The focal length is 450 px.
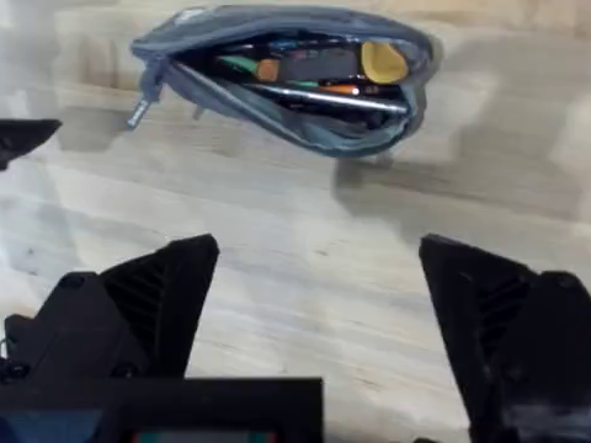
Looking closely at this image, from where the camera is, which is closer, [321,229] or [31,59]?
[321,229]

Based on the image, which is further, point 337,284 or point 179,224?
point 179,224

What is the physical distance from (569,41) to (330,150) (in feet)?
0.649

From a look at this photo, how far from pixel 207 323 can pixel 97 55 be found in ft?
0.957

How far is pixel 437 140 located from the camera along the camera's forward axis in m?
0.368

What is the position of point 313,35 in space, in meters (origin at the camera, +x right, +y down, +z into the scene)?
(0.014, -0.143, 0.342)

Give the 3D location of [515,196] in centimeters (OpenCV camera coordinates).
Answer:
(17.9, -2.1, 35.9)

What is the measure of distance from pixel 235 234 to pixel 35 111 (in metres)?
0.256

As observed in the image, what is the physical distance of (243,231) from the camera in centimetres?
44.5

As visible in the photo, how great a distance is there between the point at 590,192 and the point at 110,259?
0.468m

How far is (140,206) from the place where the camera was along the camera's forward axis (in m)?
0.476

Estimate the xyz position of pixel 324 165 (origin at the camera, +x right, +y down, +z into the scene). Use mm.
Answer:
(26, -50, 403)

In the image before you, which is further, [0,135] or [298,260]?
[298,260]

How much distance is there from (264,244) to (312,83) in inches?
6.44

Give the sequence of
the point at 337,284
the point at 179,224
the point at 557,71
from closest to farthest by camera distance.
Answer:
the point at 557,71, the point at 337,284, the point at 179,224

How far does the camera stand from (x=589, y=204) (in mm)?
343

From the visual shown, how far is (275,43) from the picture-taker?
351 mm

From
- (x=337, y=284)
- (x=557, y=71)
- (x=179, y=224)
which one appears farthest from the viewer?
(x=179, y=224)

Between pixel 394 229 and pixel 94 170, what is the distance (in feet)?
1.042

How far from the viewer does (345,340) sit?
441 mm

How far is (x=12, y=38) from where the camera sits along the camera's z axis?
0.474 metres

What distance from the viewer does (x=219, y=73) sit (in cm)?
36.2

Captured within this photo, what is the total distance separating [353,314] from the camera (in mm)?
431
